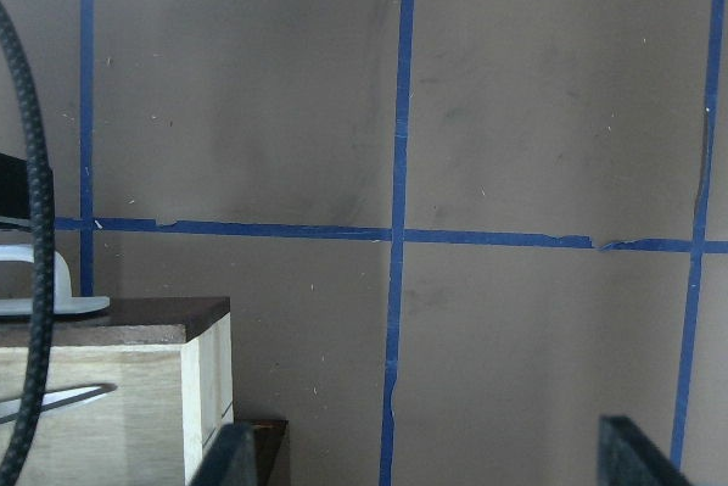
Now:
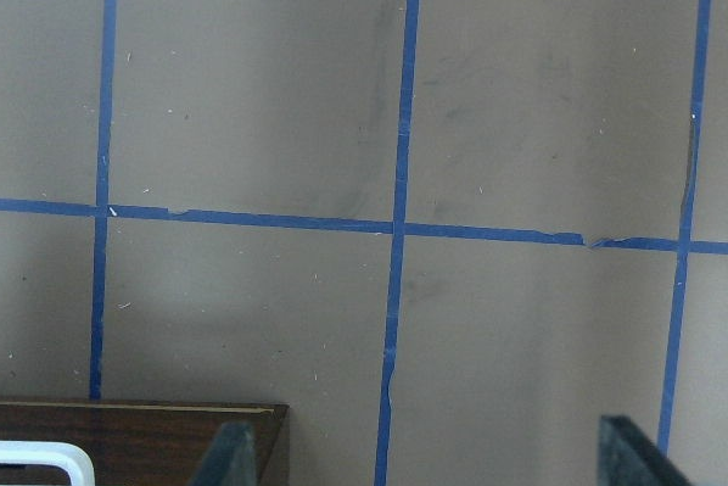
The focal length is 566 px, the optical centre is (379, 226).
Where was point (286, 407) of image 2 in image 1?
[285, 423]
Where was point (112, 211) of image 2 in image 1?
[98, 224]
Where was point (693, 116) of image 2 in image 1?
[707, 110]
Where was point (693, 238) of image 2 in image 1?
[707, 238]
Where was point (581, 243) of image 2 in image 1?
[589, 245]
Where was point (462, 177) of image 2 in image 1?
[463, 180]
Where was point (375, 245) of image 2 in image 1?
[374, 253]
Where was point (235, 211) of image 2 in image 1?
[226, 221]
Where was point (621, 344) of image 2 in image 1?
[633, 350]
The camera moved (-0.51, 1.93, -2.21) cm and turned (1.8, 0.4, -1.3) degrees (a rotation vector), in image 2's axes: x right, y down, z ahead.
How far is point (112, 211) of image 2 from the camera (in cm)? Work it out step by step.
Same point in image 1: (98, 224)
Lens distortion: small
With the camera's turn undone = (98, 224) rotated by (-1.8, -0.4, 1.3) degrees = (93, 235)
Parallax in y = 235 − 211 = 24 px
Pixels from centre = 235 − 226 = 9 px
Depth = (focal length × move down − pixels from centre × move ahead) / parallax = (566 × 1.93 − 9 × (-2.21)) / 24 = (1092.38 − (-19.89)) / 24 = 1112.27 / 24 = 46.3 cm
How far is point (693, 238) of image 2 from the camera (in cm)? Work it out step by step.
Same point in image 1: (707, 238)
Lens distortion: small
With the camera's turn undone = (707, 238) rotated by (-1.8, -0.4, 1.3) degrees = (702, 263)
Parallax in y = 263 − 238 = 25 px
Pixels from centre = 263 − 226 = 37 px
Depth = (focal length × move down − pixels from centre × move ahead) / parallax = (566 × 1.93 − 37 × (-2.21)) / 25 = (1092.38 − (-81.77)) / 25 = 1174.15 / 25 = 47.0 cm
